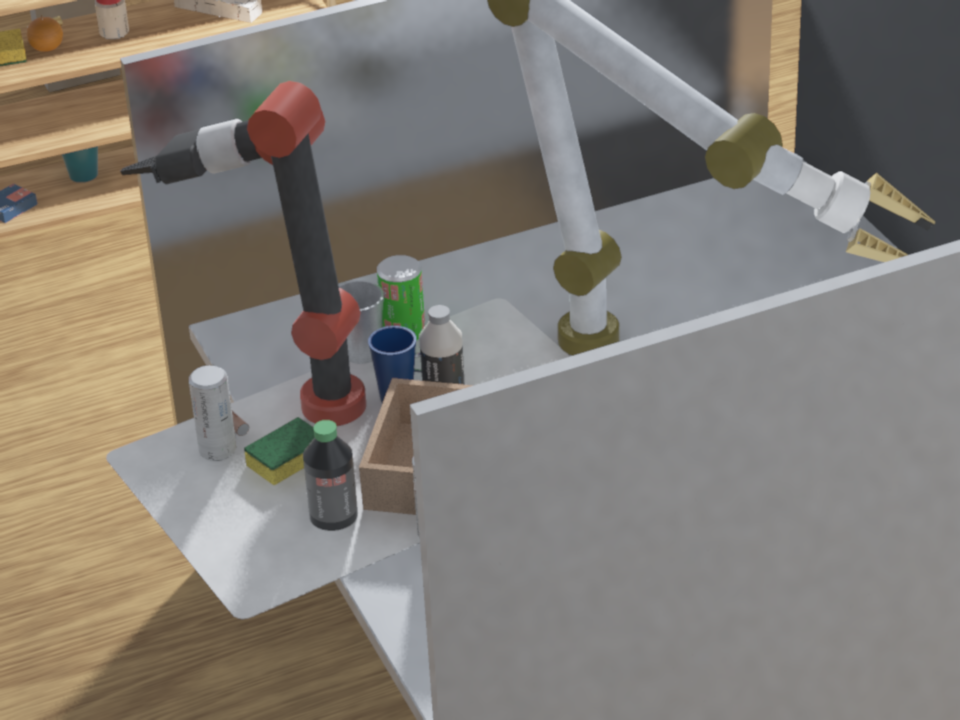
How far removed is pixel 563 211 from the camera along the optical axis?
340.1 cm

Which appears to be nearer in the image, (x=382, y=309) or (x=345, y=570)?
(x=345, y=570)

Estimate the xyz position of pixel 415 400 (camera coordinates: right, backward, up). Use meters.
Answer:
(-0.091, -3.378, -0.057)

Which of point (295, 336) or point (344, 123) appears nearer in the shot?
point (295, 336)

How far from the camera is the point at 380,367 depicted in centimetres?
339.6

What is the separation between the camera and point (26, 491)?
429.6cm

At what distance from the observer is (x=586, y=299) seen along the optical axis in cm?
347.2

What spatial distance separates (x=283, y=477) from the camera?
331.5cm

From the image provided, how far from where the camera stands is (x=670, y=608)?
289.8cm

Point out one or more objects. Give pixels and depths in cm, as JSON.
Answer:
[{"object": "cup", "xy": [392, 356], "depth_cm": 337.5}]

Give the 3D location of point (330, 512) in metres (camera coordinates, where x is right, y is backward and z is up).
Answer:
(-0.201, -3.211, -0.205)

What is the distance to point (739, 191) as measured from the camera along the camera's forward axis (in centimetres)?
386.6

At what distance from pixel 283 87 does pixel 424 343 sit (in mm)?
444

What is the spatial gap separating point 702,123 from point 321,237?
55.8 cm

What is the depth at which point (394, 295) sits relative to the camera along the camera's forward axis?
3.506 meters

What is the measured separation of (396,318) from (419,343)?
0.197 feet

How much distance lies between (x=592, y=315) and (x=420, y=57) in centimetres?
52.2

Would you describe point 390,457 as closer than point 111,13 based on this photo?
Yes
